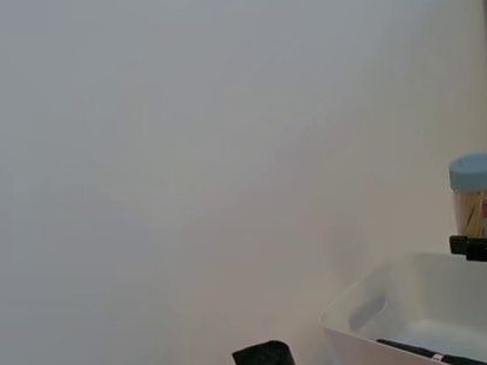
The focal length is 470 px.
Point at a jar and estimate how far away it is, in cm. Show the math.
Position in the image: (478, 175)
Endpoints: (478, 154), (478, 236)
Size in the image = 236 - 154 = 82 px
Physical size ~ 8.1 cm
Depth = focal length * physical size / size in the image = 470 * 8.1 / 82 = 46.4 cm
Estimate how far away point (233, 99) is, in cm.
50.9
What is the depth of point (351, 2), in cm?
60.5
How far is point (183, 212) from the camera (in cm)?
48.5
